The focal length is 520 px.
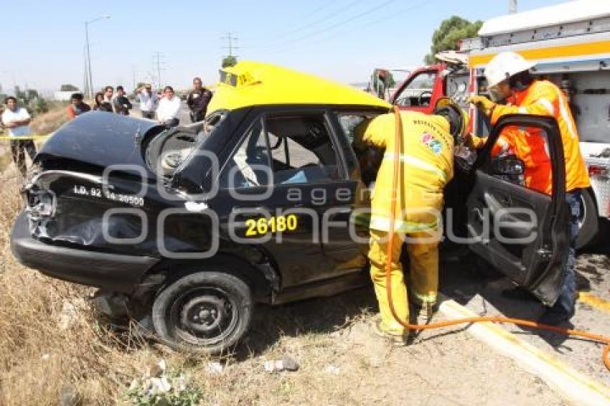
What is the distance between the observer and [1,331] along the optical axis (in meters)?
3.25

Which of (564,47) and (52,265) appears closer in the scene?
(52,265)

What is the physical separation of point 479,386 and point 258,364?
135cm

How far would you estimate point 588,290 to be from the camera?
4.27 m

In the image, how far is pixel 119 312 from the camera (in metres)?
3.27

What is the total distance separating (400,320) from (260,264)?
3.30 ft

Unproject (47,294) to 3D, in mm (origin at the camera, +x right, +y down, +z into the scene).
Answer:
(-1852, 657, 3709)

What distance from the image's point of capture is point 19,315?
11.1ft

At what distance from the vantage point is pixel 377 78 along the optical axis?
9.99m

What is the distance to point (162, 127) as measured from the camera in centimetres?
414

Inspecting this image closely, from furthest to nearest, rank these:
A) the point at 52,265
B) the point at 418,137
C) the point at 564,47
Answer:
the point at 564,47
the point at 418,137
the point at 52,265

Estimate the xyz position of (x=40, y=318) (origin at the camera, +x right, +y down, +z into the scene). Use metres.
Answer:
(-1.77, 0.77, 3.45)

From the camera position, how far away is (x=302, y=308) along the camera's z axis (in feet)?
13.1

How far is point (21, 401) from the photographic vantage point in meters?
2.64

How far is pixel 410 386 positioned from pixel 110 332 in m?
1.91

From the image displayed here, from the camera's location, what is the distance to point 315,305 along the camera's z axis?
13.3ft

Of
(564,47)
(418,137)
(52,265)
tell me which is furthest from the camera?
(564,47)

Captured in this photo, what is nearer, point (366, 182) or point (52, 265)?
point (52, 265)

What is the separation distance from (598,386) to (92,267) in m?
2.90

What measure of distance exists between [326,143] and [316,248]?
699mm

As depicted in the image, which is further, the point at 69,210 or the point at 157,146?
the point at 157,146

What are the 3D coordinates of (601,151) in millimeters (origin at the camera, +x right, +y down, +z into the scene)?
(2761, -477, 4809)

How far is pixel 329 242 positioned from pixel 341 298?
2.90ft
